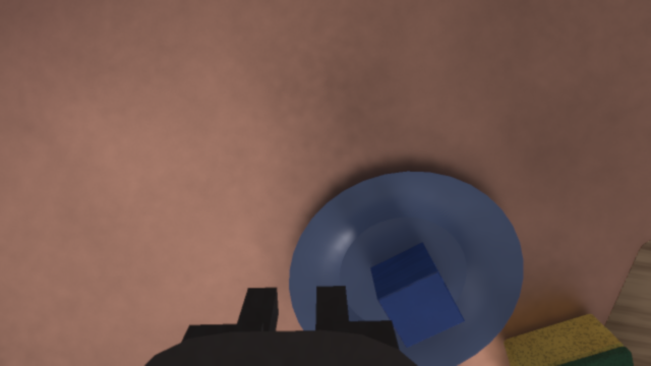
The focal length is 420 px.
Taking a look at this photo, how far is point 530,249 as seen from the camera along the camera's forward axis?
282mm

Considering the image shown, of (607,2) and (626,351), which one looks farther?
(626,351)

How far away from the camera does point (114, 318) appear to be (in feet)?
0.969

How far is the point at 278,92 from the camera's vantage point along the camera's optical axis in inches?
9.79

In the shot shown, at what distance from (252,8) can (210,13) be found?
0.080ft

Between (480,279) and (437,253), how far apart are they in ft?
0.111

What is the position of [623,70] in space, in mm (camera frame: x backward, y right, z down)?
(-247, 176, -67)

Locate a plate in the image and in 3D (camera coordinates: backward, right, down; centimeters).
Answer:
(399, 226), at (-27.1, 4.8, 2.8)

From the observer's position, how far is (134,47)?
0.240 m

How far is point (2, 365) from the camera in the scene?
0.307 m

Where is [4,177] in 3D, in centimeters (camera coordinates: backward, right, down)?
(-26.3, -20.3, -0.4)

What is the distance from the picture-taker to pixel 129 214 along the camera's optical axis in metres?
0.272

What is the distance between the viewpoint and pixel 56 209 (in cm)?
27.0

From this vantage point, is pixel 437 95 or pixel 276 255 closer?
pixel 437 95

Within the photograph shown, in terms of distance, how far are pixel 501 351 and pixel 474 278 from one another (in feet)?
0.236

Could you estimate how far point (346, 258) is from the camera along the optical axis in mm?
278

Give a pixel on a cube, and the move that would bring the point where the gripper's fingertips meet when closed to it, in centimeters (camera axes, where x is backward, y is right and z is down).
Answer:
(414, 295), offset (-10.4, 6.1, 2.7)

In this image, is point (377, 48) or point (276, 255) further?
point (276, 255)

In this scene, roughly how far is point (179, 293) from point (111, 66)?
154 mm
